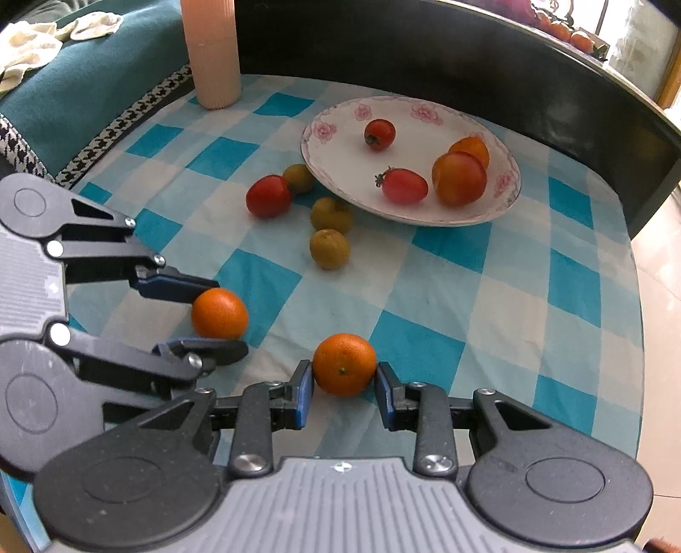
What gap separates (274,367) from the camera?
0.174 meters

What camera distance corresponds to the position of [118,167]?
0.860 feet

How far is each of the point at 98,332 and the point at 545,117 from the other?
1.538 feet

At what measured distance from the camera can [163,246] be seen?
21.4 cm

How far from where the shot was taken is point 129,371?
0.095 m

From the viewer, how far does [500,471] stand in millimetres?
50

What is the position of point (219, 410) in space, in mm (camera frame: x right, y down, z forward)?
(-37, 35, 86)

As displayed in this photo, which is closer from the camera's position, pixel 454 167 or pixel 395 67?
pixel 454 167

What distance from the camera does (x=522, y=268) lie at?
0.692 ft

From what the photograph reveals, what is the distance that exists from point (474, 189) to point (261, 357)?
0.602 feet

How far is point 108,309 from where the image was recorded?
7.30 inches

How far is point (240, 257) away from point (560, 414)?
0.239 metres

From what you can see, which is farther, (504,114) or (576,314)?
(504,114)

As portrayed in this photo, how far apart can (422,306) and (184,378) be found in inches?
5.63

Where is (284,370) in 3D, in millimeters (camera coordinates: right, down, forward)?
(-32, 42, 174)

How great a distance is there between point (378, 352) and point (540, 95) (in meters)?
0.322

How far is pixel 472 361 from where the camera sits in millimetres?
177

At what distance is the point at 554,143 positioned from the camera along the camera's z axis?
27.8 cm

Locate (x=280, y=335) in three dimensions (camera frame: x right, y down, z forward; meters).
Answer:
(-0.036, 0.024, 0.184)

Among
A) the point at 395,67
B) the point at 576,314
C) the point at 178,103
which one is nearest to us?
the point at 576,314

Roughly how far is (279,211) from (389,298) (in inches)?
3.95

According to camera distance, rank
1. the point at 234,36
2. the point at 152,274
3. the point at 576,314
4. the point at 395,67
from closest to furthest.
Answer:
the point at 152,274 → the point at 576,314 → the point at 234,36 → the point at 395,67
